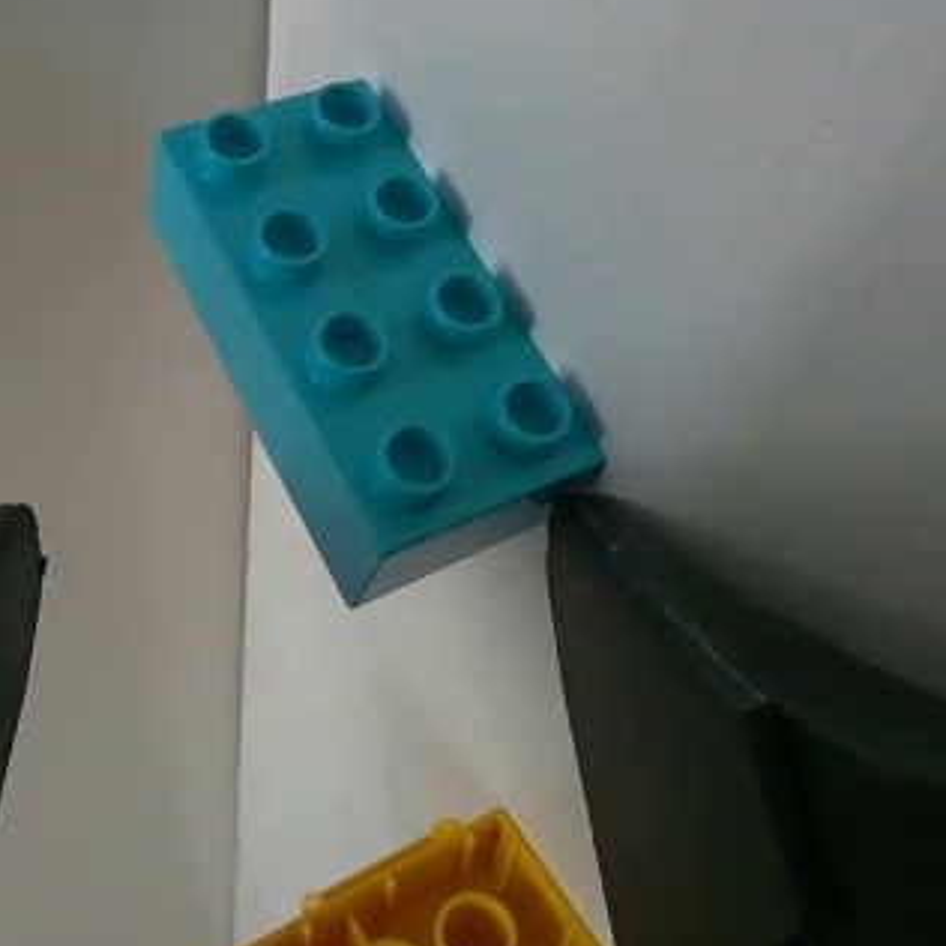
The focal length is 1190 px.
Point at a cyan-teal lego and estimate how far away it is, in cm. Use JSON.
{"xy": [420, 426], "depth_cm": 13.4}
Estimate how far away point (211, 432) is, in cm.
26.3
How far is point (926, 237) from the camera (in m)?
0.091
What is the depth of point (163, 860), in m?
0.447
